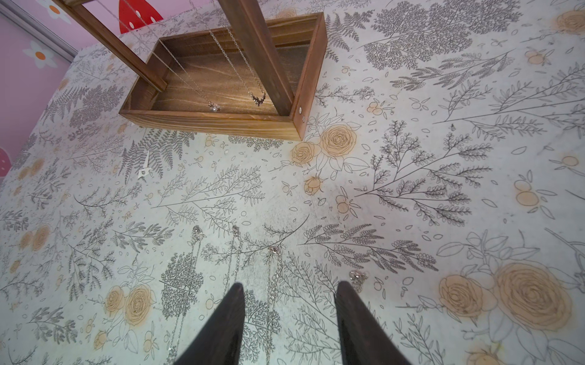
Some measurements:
Which is the more faraway one, the point at (290,308) or the small white scrap at (145,168)? Format: JSON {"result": "small white scrap at (145,168)"}
Which is further off, the point at (300,53) or the point at (264,312)? Format: JSON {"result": "point at (300,53)"}
How far from the camera would you say the tray at (221,123) is? Use centimetres. Roughly is fine. Format: JSON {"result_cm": 24}
30 cm: is the point at (378,276) farther than that from the camera? Format: JSON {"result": false}
